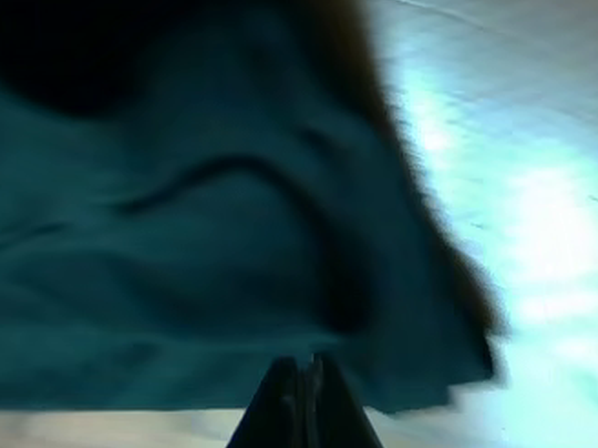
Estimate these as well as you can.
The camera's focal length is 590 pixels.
<question>does the camera sit more than 5 inches from pixel (577,447)
A) Yes B) No</question>
<answer>A) Yes</answer>
<question>Is pixel (494,35) nearer to the point the photo was taken from than pixel (407,168)?
A) Yes B) No</question>
<answer>A) Yes</answer>
<question>From this vantage point, how far off is pixel (451,346)?
A) 2.5 inches B) 7.2 inches C) 4.3 inches</question>
<answer>B) 7.2 inches</answer>
<question>Of pixel (68,254) and pixel (314,423), which has the smaller depth?
A) pixel (314,423) B) pixel (68,254)</question>
<answer>A) pixel (314,423)</answer>
